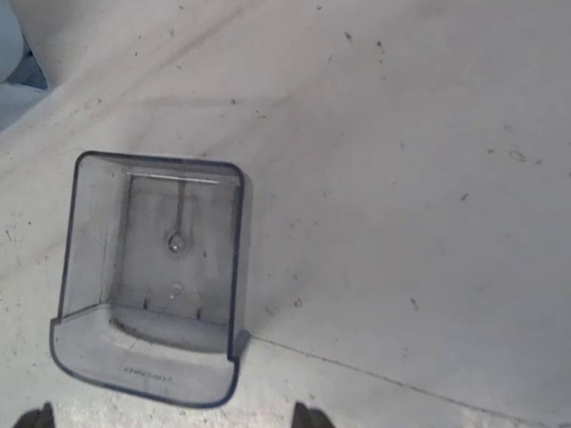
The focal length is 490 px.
What's the camera's distance to the spot at pixel (484,144)? -> 15.2 centimetres.
What's the camera's distance to the tray at (151,266)? -> 16.2 centimetres.
What's the camera's distance to the spot at pixel (230,139)? -> 15.7 centimetres.
What's the camera's distance to the spot at pixel (270,426)? -> 16.4 centimetres.
What's the camera's distance to the spot at pixel (362,1)? -> 15.1 centimetres.
What's the camera's distance to the spot at pixel (249,167)? -> 15.8 centimetres.
Would you say the spot at pixel (479,316) sits under 7.4 centimetres away from the camera? -> No.
Guess how far the spot at pixel (515,277) is from the lens. -> 15.5 centimetres.
